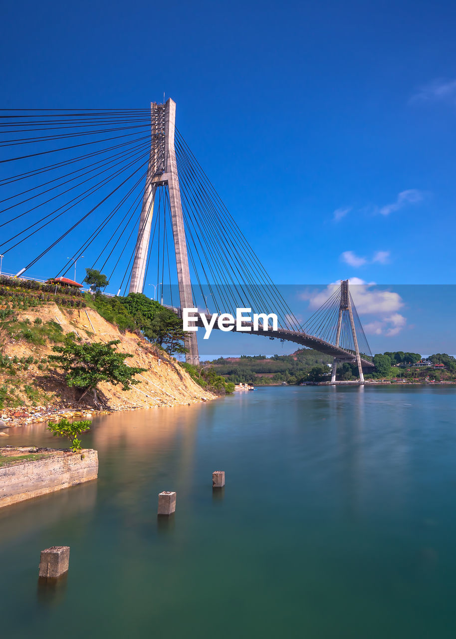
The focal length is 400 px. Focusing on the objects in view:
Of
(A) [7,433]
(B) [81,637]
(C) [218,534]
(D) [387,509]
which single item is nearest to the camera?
(B) [81,637]

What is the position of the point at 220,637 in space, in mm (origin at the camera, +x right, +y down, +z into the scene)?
(-88, 3598, 4527)

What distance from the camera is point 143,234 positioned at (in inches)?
1551

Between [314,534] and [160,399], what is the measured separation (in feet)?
85.3

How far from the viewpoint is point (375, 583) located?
567 cm

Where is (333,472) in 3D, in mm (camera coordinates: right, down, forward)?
(3198, 4634, 12109)

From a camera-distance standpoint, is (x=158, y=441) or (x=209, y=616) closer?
(x=209, y=616)

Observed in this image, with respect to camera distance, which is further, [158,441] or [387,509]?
[158,441]

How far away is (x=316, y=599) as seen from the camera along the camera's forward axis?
5.25m

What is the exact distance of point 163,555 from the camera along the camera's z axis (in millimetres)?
6312

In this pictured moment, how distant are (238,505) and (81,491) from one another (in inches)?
143

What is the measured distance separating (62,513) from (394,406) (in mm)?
35675

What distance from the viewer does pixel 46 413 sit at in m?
20.2

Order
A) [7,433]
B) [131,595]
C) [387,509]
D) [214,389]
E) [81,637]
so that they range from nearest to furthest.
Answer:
1. [81,637]
2. [131,595]
3. [387,509]
4. [7,433]
5. [214,389]

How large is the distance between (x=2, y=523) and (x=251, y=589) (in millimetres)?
4686

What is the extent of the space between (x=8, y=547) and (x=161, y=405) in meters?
25.3

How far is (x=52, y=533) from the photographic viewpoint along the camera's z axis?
6.97m

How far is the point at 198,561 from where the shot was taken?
619cm

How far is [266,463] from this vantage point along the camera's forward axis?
13.3 meters

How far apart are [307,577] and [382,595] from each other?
3.36ft

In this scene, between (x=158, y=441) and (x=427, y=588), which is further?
(x=158, y=441)

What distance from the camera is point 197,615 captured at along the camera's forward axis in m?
4.92

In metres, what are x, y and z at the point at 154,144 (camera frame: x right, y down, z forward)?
(-7.63, -18.26, 41.72)
